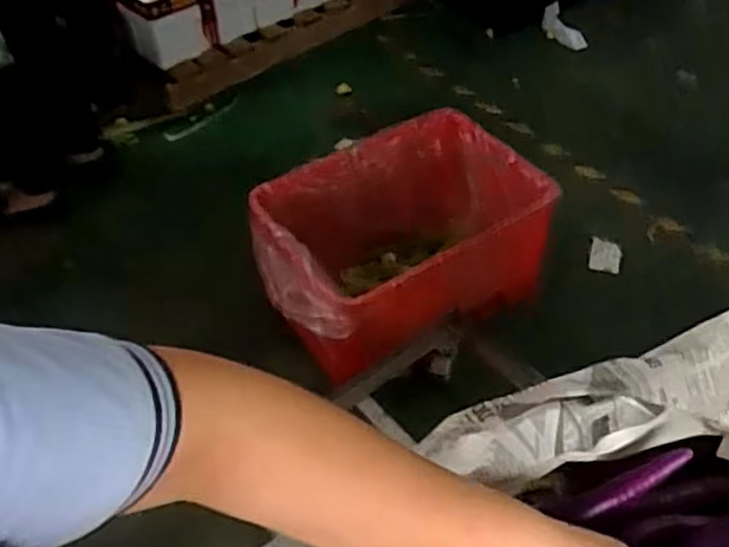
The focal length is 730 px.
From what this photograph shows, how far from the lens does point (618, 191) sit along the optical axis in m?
2.11

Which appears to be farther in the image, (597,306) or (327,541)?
(597,306)

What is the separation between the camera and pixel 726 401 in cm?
57.7

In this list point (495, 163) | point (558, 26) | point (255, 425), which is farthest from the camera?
point (558, 26)

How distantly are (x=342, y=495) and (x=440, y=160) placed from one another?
58.30 inches

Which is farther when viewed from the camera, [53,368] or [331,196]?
[331,196]

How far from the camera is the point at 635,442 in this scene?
0.57 meters

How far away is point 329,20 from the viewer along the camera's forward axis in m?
2.78

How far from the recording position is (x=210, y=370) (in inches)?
15.94

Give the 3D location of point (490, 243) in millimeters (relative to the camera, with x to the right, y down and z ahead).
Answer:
(262, -62, 1485)

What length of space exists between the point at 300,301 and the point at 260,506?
3.765ft

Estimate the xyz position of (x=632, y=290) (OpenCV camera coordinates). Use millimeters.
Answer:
(704, 43, 1875)

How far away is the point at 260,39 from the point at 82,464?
253.2 centimetres

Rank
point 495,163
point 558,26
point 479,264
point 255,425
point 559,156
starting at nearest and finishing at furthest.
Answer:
point 255,425 < point 479,264 < point 495,163 < point 559,156 < point 558,26

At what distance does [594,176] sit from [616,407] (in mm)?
1743

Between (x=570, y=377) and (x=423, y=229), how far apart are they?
1.30 metres

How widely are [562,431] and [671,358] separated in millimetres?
116

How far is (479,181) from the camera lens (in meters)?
1.80

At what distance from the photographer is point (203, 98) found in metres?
2.60

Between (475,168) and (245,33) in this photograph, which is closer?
(475,168)

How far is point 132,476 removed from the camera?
0.33m

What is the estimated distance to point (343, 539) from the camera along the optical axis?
414 millimetres

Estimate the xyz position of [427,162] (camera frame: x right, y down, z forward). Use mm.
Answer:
(157, -278, 1793)
